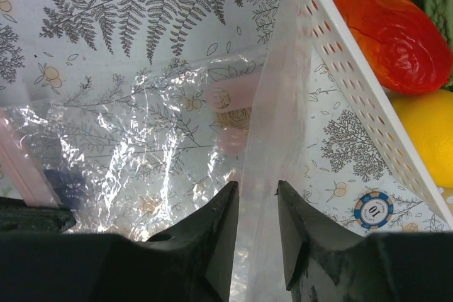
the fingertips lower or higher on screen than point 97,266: higher
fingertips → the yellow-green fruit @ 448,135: 14.2 centimeters
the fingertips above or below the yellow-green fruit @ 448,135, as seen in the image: below
